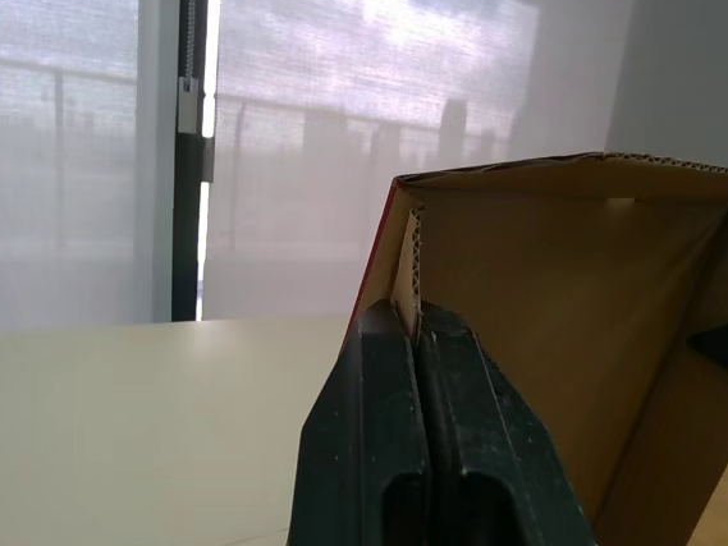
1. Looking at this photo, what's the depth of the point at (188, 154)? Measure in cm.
Approximately 75.4 centimetres.
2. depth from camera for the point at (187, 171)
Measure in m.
Approximately 0.761 metres.
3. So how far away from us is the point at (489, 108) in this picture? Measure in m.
Approximately 0.934 metres.
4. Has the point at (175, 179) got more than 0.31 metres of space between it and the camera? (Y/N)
Y.
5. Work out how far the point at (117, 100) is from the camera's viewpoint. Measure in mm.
Approximately 700 millimetres.
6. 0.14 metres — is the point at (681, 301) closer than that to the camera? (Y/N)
N.
